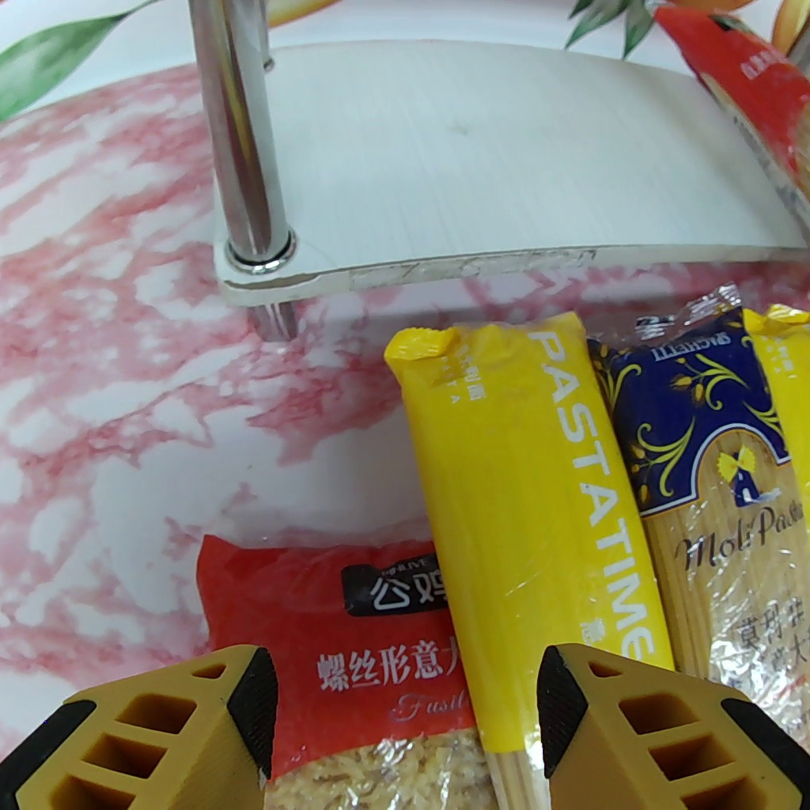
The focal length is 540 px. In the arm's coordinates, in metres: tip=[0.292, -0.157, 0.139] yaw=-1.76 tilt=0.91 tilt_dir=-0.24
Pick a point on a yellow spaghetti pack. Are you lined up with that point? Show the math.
Yellow spaghetti pack: at (538, 490)
Where the gripper would land, going straight down: (361, 648)
Gap right in the image ≈ 0.058 m
Gap up in the image ≈ 0.050 m
Image right, in the arm's axes = (cos(yaw), sin(yaw)) = (cos(-1.76), sin(-1.76)) = (-0.188, -0.982)
Image up, in the arm's axes = (-sin(yaw), cos(yaw)) = (0.982, -0.188)
Move = gap right × image right + gap up × image up = 0.058 × (-0.188, -0.982) + 0.050 × (0.982, -0.188) = (0.038, -0.066) m
Goal = tip + move = (0.292, -0.157) + (0.038, -0.066) = (0.330, -0.223) m
Distance to move = √(0.038² + (-0.066)²) = 0.076 m
Lined up (within 0.02 m)? 0.076 ≥ 0.02, so no
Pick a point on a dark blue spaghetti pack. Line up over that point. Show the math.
Dark blue spaghetti pack: at (704, 475)
Where the gripper would land, going straight down: (361, 648)
Gap right in the image ≈ 0.122 m
Gap up in the image ≈ 0.051 m
Image right, in the arm's axes = (cos(yaw), sin(yaw)) = (cos(-1.76), sin(-1.76)) = (-0.188, -0.982)
Image up, in the arm's axes = (-sin(yaw), cos(yaw)) = (0.982, -0.188)
Move = gap right × image right + gap up × image up = 0.122 × (-0.188, -0.982) + 0.051 × (0.982, -0.188) = (0.027, -0.129) m
Goal = tip + move = (0.292, -0.157) + (0.027, -0.129) = (0.319, -0.286) m
Distance to move = √(0.027² + (-0.129)²) = 0.132 m
Lined up to begin with (within 0.02 m)? 0.132 ≥ 0.02, so no
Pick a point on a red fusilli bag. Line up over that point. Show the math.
Red fusilli bag: at (308, 633)
Where the gripper would land, going straight down: (361, 648)
Gap right in the image ≈ -0.018 m
Gap up in the image ≈ 0.005 m
Image right, in the arm's axes = (cos(yaw), sin(yaw)) = (cos(-1.76), sin(-1.76)) = (-0.188, -0.982)
Image up, in the arm's axes = (-sin(yaw), cos(yaw)) = (0.982, -0.188)
Move = gap right × image right + gap up × image up = -0.018 × (-0.188, -0.982) + 0.005 × (0.982, -0.188) = (0.008, 0.017) m
Goal = tip + move = (0.292, -0.157) + (0.008, 0.017) = (0.300, -0.140) m
Distance to move = √(0.008² + 0.017²) = 0.019 m
Lined up to begin with (within 0.02 m)? 0.019 < 0.02, so yes
